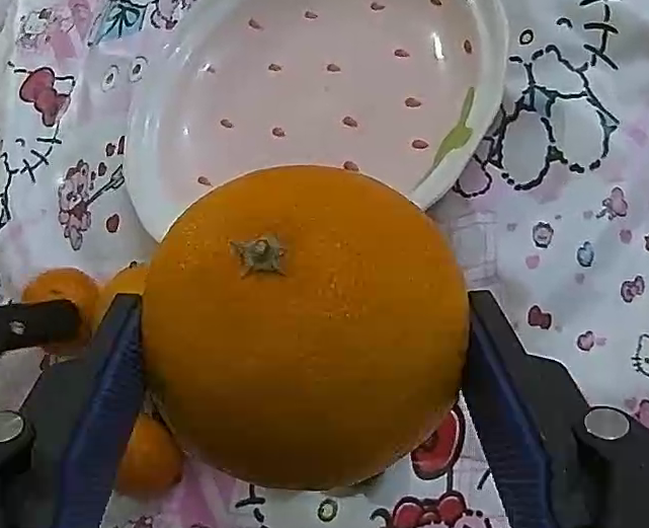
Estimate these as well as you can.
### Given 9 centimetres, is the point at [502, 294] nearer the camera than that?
No

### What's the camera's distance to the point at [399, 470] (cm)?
Estimated at 22.2 centimetres.

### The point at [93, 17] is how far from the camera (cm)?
Somewhere near 39.1 centimetres.

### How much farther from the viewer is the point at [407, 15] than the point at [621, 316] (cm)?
About 9.5 centimetres further away.

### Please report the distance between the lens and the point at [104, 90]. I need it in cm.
35.4 centimetres or so.

